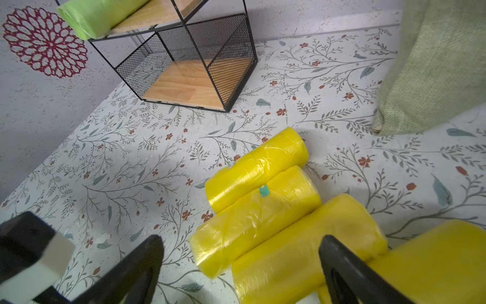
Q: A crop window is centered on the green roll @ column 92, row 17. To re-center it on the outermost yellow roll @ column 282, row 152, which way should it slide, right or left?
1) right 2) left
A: 1
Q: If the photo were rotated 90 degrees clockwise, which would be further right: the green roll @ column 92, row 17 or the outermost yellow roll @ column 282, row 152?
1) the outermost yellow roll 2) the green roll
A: 2
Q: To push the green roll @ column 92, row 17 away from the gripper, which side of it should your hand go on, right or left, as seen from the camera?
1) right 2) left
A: 1
